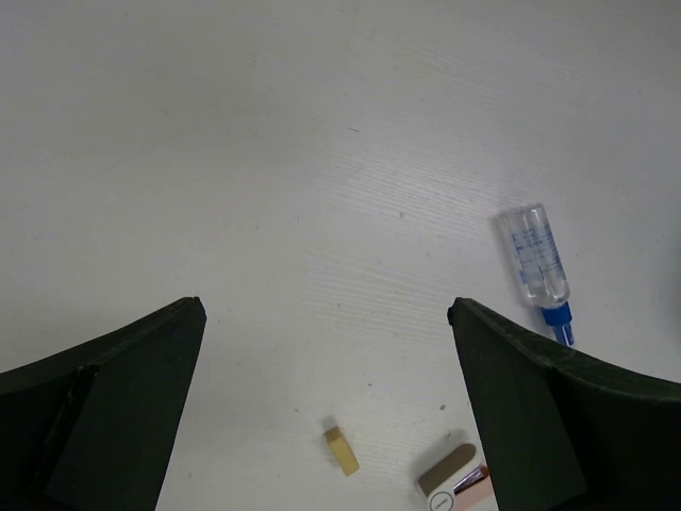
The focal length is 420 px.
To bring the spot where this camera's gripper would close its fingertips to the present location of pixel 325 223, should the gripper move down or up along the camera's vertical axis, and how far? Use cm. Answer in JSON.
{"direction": "up", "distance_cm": 4.8}

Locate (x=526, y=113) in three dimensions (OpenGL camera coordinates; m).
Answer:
(0.165, 0.133, -0.373)

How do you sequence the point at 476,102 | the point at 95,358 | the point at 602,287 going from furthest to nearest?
the point at 602,287 → the point at 476,102 → the point at 95,358

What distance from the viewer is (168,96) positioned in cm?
32.5

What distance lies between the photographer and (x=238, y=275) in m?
0.34

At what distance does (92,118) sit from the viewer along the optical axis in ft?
1.04

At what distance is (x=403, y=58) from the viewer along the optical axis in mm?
354

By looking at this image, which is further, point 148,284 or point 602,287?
point 602,287

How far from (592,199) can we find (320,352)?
0.943 ft

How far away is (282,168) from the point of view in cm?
34.0

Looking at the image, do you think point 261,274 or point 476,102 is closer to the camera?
point 261,274

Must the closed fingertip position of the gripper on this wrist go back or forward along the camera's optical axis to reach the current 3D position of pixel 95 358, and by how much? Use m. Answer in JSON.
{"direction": "back", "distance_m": 0.059}

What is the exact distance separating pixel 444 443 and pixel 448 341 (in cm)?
9.2

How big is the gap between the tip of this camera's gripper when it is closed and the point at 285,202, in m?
0.21

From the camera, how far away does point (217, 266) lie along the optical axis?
1.097 ft

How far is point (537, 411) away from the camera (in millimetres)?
87

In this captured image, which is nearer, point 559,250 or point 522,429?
point 522,429

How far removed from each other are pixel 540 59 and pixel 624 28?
3.64 inches

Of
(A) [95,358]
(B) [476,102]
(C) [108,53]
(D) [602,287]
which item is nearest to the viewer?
(A) [95,358]

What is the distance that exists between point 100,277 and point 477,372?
0.30 meters

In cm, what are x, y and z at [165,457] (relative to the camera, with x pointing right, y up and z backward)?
(-5.1, -5.6, -11.9)

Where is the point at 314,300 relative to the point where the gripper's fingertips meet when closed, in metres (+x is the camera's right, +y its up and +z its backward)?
(-0.018, -0.016, -0.198)

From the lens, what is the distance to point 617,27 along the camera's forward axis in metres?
0.39

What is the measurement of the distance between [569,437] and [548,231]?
0.31 m

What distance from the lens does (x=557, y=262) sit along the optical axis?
1.156 ft

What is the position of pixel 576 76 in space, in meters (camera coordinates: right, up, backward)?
(0.214, 0.171, -0.380)

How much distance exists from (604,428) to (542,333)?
35.0cm
